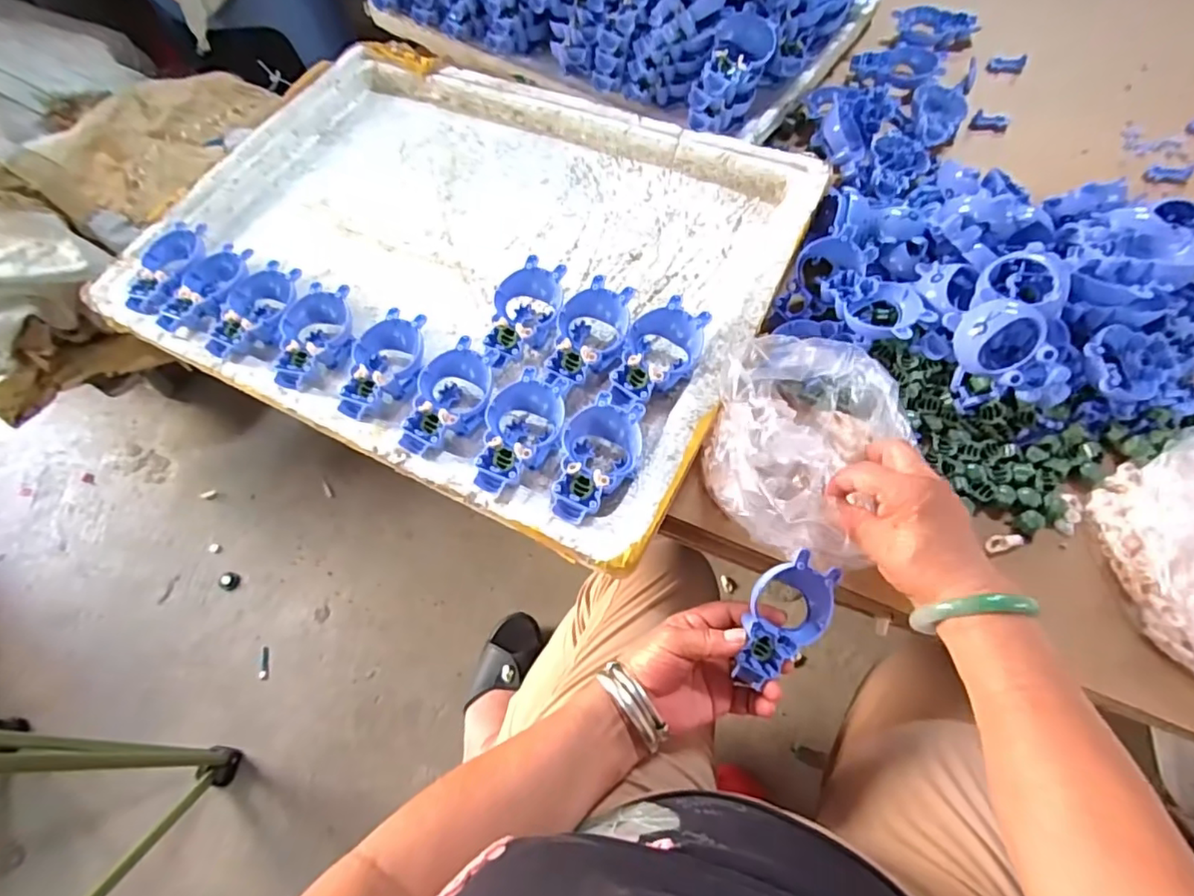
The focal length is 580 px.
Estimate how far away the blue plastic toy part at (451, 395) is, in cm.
48.0
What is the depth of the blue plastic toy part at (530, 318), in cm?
51.2
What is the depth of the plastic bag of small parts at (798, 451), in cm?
44.6
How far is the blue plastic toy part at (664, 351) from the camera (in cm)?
48.6
